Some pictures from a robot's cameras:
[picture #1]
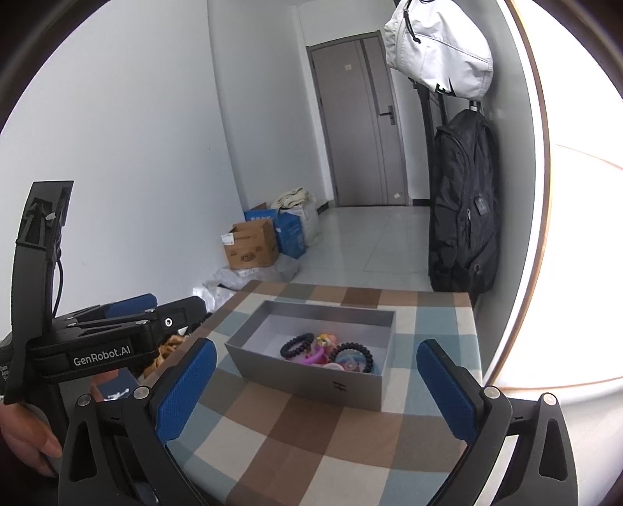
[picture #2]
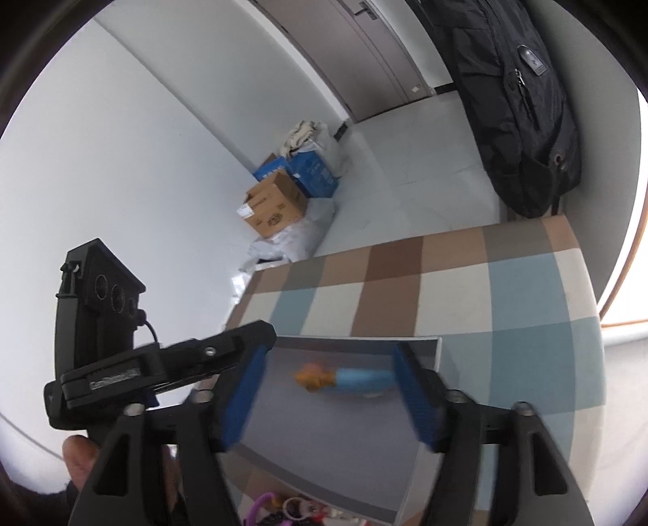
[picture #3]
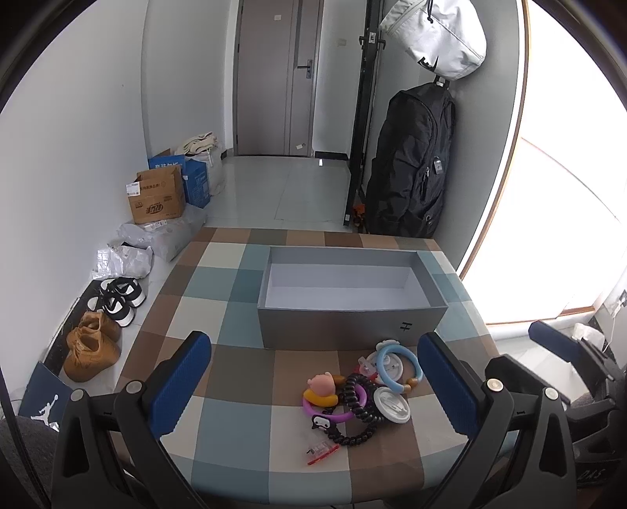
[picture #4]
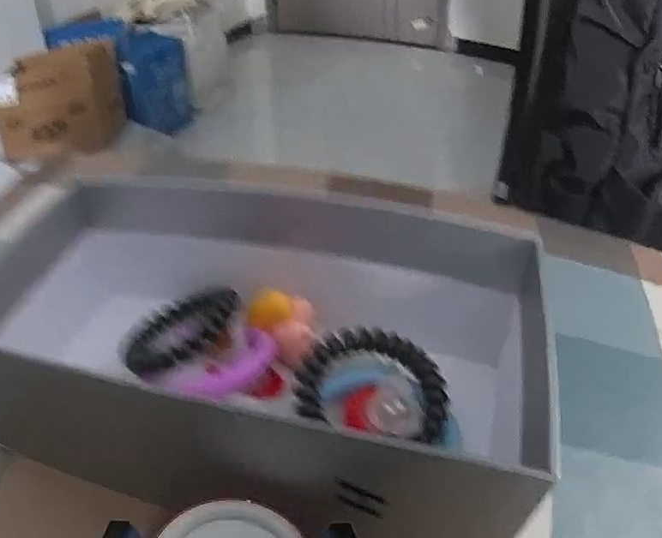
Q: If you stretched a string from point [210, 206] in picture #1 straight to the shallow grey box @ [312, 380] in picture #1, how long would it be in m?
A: 1.254 m.
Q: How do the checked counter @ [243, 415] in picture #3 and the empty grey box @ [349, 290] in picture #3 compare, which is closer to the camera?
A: The checked counter.
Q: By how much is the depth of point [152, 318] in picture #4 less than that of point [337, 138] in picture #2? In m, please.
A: 1.808 m.
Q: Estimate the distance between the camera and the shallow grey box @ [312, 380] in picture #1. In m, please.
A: 0.222 m.
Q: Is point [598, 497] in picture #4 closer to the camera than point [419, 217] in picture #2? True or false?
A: True.
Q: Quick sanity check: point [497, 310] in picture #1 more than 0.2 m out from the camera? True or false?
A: True.
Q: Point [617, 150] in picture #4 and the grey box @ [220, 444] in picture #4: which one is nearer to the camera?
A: The grey box @ [220, 444] in picture #4.
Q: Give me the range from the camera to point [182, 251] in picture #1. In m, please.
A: 1.078 m.
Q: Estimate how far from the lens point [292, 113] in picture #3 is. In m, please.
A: 2.081 m.
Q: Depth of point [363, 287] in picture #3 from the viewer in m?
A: 0.312 m.
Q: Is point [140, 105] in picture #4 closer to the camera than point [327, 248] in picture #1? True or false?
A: True.
